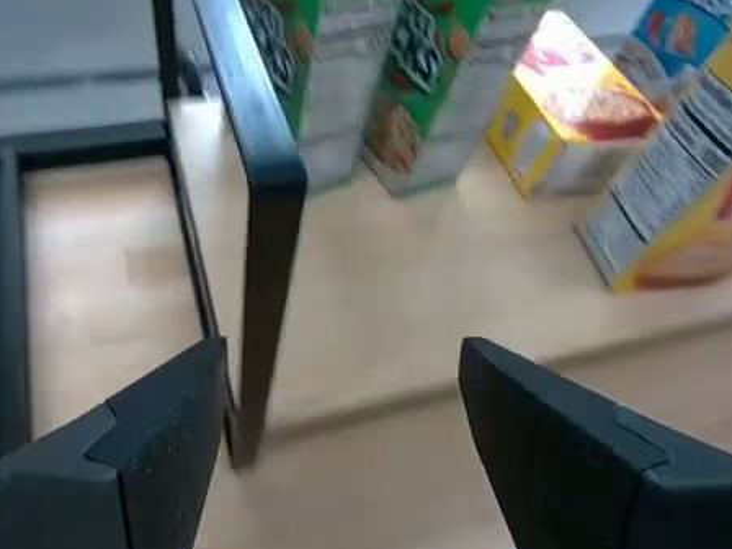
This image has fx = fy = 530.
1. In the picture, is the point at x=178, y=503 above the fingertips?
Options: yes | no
no
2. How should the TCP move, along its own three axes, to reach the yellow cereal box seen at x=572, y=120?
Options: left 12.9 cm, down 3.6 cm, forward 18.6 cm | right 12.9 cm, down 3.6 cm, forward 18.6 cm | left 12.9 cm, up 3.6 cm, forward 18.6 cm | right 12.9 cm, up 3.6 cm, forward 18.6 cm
right 12.9 cm, up 3.6 cm, forward 18.6 cm
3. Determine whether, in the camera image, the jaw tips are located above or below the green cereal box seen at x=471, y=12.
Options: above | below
below
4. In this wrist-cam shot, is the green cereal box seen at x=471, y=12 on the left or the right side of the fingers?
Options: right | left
right
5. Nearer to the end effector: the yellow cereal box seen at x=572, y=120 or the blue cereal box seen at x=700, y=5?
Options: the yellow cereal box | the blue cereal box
the yellow cereal box
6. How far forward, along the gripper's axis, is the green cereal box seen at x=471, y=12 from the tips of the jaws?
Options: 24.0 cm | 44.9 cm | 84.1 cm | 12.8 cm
12.8 cm
